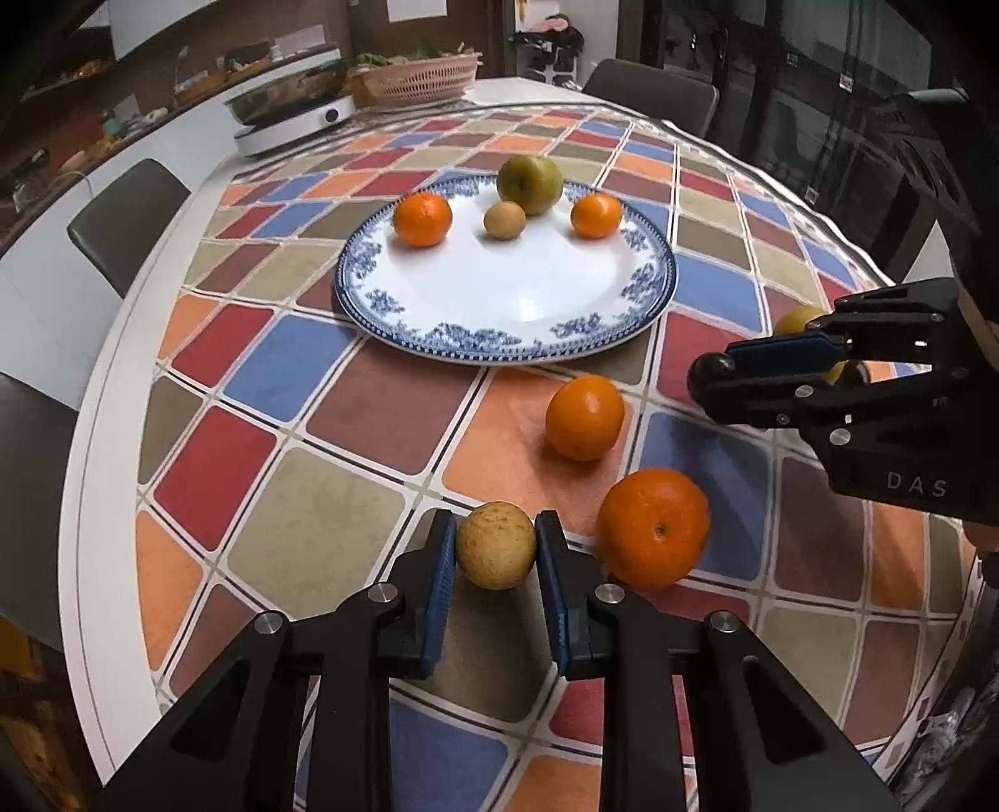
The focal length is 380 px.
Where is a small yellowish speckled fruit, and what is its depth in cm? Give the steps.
Pixel: (497, 545)
Opposite edges: (495, 501), (498, 591)
Apparent span = sqrt((498 - 495)**2 + (591 - 501)**2) = 90 px
Real span ~ 2.7 cm
Depth = focal length * real span / apparent span = 380 * 2.7 / 90 = 11.4 cm
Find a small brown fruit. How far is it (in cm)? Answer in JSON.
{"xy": [504, 220], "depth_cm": 22.7}
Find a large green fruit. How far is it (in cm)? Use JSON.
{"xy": [529, 185], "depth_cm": 23.1}
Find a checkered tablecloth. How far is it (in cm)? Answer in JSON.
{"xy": [350, 519], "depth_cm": 14.7}
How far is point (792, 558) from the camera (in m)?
0.127
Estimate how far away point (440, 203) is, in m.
0.223
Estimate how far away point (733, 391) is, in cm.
12.9
